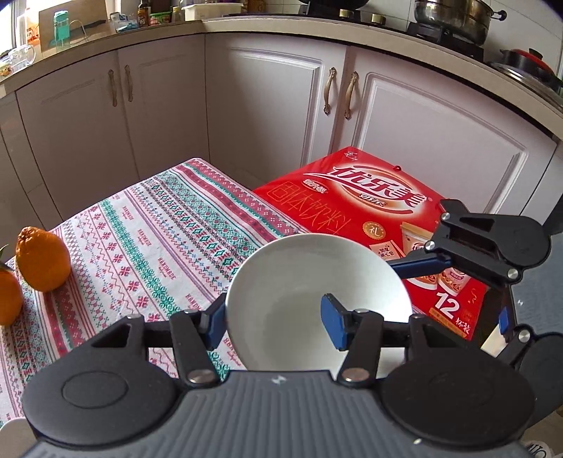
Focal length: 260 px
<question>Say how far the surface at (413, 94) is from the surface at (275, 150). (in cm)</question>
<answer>About 53.6 cm apart.</answer>
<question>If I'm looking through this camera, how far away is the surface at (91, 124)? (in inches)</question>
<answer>The camera is 26.7 in from the surface at (91, 124).</answer>
